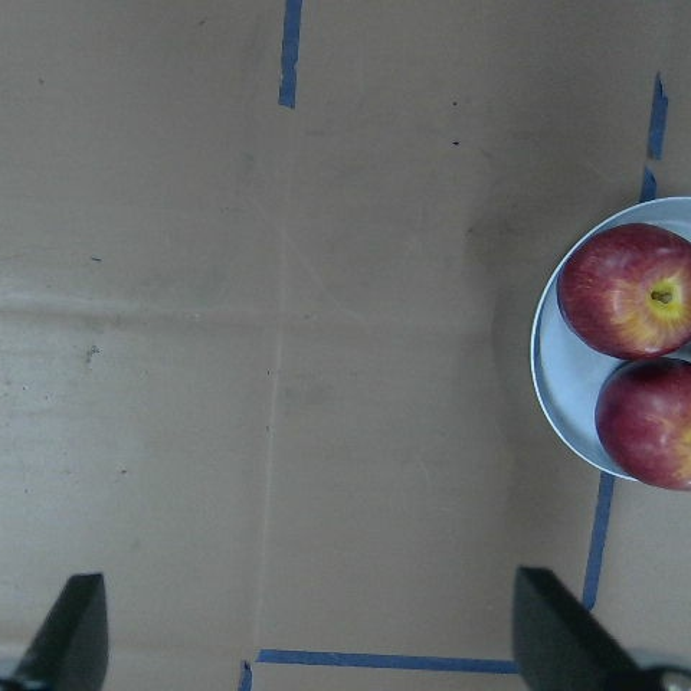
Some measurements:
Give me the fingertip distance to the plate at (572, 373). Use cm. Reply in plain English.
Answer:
The plate is 34.5 cm away.
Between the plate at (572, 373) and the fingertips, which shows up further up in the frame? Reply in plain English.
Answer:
The plate at (572, 373) is further up in the frame.
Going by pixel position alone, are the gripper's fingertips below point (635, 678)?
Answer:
No.
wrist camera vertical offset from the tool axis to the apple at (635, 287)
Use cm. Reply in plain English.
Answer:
A correction of 7.1 cm up.
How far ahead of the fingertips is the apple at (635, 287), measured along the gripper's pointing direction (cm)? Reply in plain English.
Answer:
The apple at (635, 287): 21.5 cm.
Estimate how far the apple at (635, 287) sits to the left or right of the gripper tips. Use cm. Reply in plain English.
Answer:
19.7 cm right or so.
